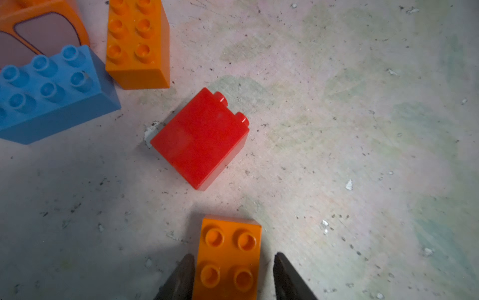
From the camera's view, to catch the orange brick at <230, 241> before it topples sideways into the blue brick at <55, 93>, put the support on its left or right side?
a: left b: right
a
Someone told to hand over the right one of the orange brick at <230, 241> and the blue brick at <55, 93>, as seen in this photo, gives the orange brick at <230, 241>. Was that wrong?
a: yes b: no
b
